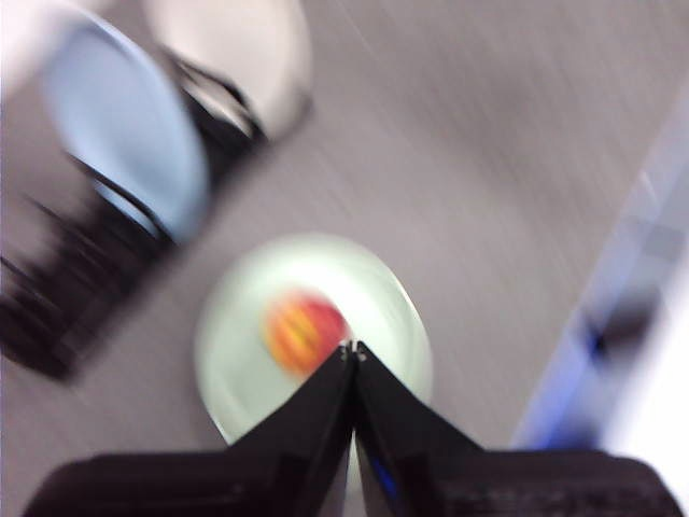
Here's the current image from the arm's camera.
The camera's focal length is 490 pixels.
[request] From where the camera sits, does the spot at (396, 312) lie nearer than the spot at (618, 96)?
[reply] yep
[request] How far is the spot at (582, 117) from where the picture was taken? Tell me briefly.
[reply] Roughly 0.534 meters.
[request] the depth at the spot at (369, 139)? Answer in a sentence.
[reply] That's 0.560 meters.
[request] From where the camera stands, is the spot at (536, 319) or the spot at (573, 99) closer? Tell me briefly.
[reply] Looks like the spot at (536, 319).
